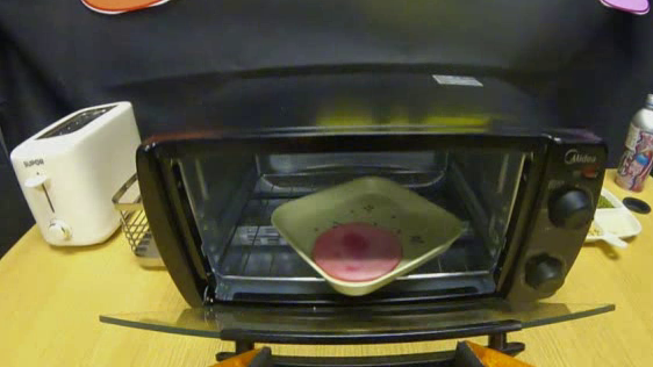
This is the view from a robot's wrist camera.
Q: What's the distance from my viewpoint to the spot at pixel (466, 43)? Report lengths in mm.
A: Somewhere near 544 millimeters.
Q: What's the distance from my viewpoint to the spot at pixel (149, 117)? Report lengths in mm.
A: Somewhere near 583 millimeters.
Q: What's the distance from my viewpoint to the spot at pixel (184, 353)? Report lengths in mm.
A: Somewhere near 266 millimeters.
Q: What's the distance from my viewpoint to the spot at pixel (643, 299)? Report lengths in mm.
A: Somewhere near 259 millimeters.
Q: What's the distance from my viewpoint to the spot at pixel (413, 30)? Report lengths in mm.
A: Somewhere near 539 millimeters.
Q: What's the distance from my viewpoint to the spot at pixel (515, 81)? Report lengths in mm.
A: Somewhere near 564 millimeters.
